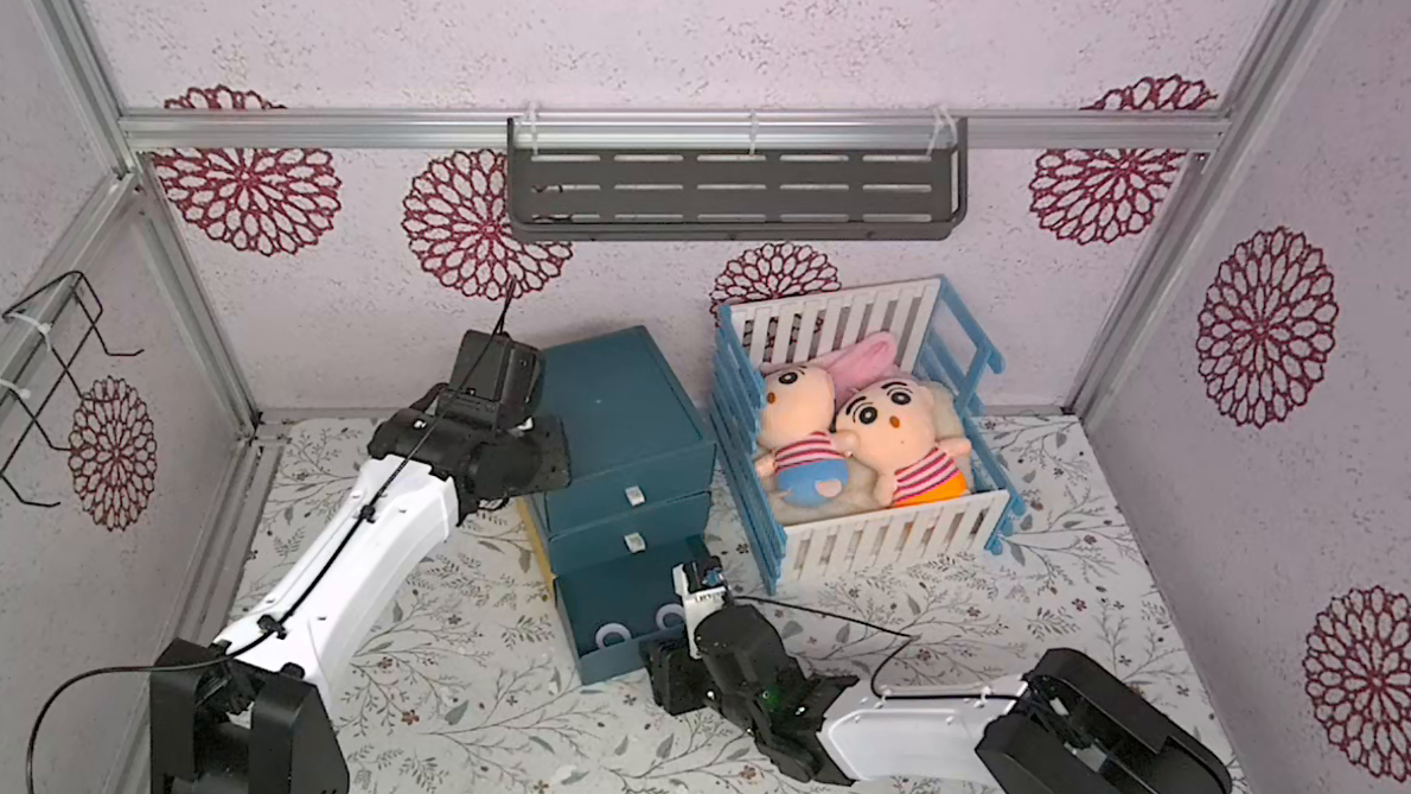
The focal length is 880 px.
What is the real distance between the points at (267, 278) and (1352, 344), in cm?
117.4
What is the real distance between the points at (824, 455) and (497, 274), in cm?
46.7
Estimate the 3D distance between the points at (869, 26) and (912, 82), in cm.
8.0
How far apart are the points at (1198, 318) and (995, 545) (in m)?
0.35
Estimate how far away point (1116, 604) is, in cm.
104.5
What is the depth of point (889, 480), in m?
1.04
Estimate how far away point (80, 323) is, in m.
0.86
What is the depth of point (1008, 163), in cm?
100.6
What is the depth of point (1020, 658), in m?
1.00
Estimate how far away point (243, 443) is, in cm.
126.7
